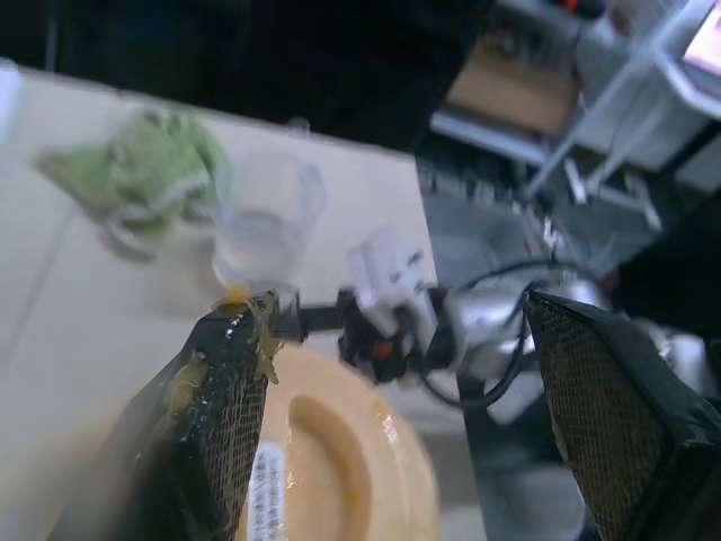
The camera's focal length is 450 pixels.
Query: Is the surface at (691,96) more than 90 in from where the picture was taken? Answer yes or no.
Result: No
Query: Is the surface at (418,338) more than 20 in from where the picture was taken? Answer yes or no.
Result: No
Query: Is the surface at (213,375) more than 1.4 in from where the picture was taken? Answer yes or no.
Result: Yes
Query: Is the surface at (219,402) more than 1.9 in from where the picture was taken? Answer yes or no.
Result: Yes
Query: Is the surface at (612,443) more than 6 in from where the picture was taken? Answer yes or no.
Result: No
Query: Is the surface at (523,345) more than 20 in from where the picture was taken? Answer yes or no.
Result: No
